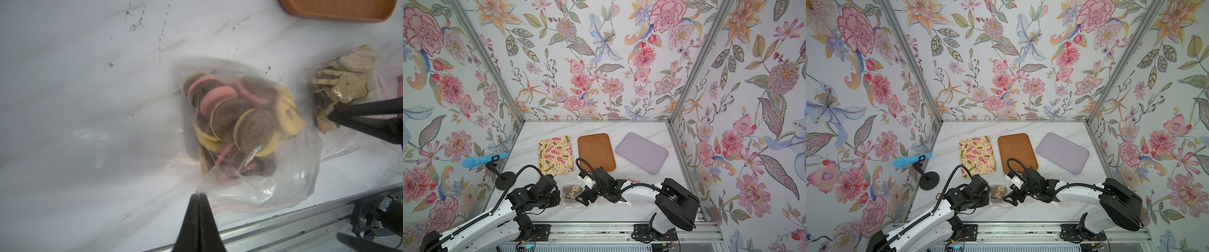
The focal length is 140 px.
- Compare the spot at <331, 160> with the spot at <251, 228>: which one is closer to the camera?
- The spot at <251, 228> is closer to the camera.
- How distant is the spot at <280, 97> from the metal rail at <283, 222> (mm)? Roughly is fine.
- roughly 205mm
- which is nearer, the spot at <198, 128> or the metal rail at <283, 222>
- The spot at <198, 128> sits closer.
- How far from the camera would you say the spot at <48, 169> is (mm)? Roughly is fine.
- It's 108mm away.
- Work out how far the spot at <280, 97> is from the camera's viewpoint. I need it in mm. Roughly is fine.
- The camera is 105mm from the spot at <280, 97>.
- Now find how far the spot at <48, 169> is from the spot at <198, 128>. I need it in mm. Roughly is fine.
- Estimated: 119mm.
